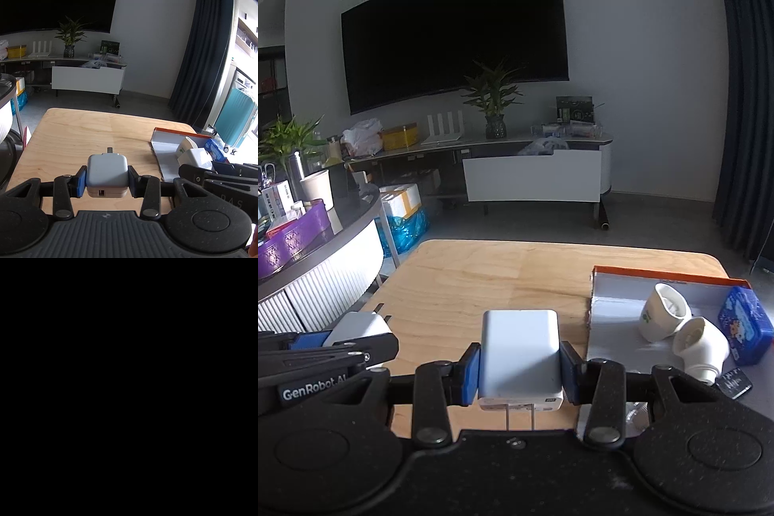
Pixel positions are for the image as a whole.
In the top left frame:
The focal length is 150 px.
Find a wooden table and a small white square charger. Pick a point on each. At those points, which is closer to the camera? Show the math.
Wooden table: at (88, 135), depth ≈ 36.2 cm
Small white square charger: at (107, 171), depth ≈ 12.9 cm
Comparison: 12.9 < 36.2
Closer: small white square charger
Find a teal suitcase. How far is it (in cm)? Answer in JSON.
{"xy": [235, 117], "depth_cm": 93.5}
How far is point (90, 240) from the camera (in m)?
0.046
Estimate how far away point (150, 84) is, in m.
1.434
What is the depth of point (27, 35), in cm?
98.5
